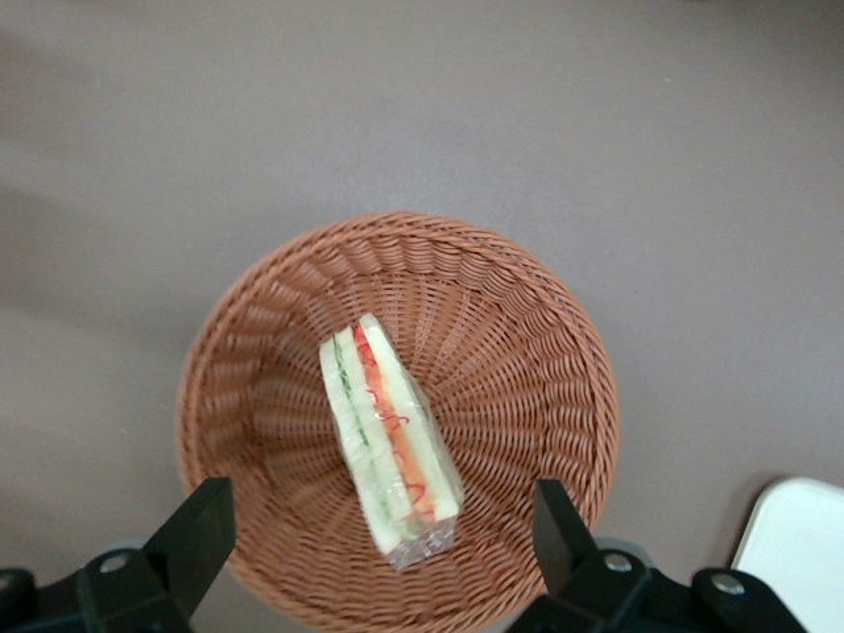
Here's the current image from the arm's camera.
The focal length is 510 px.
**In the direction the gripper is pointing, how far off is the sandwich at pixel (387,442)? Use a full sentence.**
Projected onto the approach axis, the distance from the fingertips to the sandwich at pixel (387,442) comes to 4.9in.

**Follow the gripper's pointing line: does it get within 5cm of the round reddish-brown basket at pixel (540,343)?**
Nope.

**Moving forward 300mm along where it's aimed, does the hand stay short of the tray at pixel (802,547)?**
Nope.

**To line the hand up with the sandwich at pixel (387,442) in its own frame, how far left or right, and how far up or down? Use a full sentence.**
The alignment correction needed for the sandwich at pixel (387,442) in the tool frame is 0.4in left and 1.4in down.

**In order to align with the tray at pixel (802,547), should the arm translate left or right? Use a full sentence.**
For alignment with the tray at pixel (802,547), the direction of travel is right.

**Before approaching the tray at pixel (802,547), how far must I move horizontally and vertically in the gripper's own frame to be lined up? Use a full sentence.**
To line the gripper up with the tray at pixel (802,547) in its own frame, it should move 12.6in right and 6.7in down.

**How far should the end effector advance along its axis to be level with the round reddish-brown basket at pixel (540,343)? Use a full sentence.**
Depth-wise, along the approach, the round reddish-brown basket at pixel (540,343) lies in front of the fingers by 8.2in.

